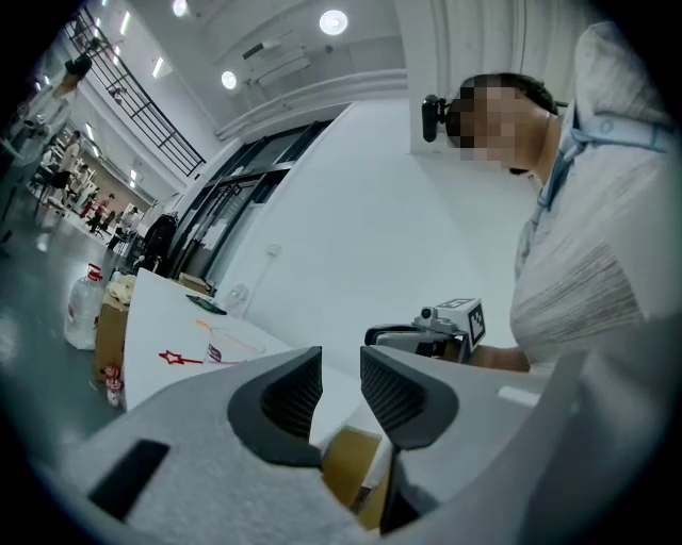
Depth of pixel [457, 311] from the viewer? (in metres) 0.203 meters.
Need the farther of pixel [256, 288] and pixel [304, 191] from the camera. Pixel [304, 191].
3 meters: is pixel [282, 194] farther than that from the camera? (yes/no) No.
Depth estimate for pixel [295, 370], please. (in metres) 0.079 meters.
From where this photo was taken, how far away is pixel [375, 179]? (in metres) 1.144 meters.
How far away does pixel [240, 372] sit from the point where this was shot? (in metres) 0.067 meters.
Between pixel [282, 194] and pixel [240, 372], what's the distance? (in metres) 1.581 meters.
